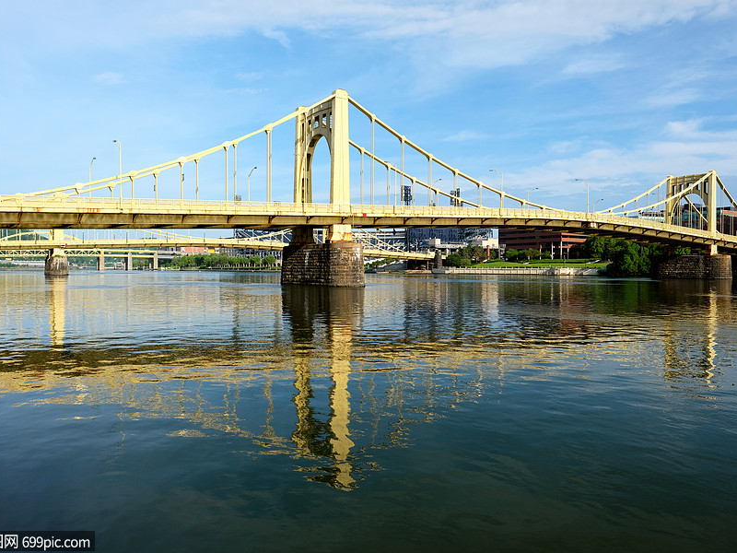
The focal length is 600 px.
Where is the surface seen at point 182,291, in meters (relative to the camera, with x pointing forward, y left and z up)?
(69.27, 21.33, -1.74)

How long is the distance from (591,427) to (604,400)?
8.07 feet

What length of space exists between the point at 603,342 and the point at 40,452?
2028 centimetres

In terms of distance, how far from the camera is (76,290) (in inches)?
2738

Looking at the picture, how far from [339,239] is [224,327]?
130 feet

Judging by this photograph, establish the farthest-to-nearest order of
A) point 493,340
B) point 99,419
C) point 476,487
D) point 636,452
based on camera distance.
1. point 493,340
2. point 99,419
3. point 636,452
4. point 476,487

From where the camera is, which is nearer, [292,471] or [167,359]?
[292,471]

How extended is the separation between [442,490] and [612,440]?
3873 mm

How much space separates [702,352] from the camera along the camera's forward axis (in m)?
20.9

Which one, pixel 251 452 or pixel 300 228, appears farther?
pixel 300 228

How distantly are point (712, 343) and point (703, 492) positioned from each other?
58.2 feet

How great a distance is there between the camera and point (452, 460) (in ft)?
30.0

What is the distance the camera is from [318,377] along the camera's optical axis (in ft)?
52.1

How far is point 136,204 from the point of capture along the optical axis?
58.6 meters

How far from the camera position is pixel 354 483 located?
8.20 m

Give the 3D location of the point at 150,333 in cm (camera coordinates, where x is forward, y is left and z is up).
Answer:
(2691, 973, -253)

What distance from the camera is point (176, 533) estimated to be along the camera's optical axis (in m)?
6.76

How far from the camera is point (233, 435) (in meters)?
10.4

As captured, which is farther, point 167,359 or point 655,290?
point 655,290

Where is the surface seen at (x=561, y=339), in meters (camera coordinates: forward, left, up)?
(24.64, -7.84, -2.56)

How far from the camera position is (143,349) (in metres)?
21.4

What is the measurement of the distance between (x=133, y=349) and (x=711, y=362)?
752 inches

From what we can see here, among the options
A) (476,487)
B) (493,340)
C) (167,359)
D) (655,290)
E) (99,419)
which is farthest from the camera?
(655,290)
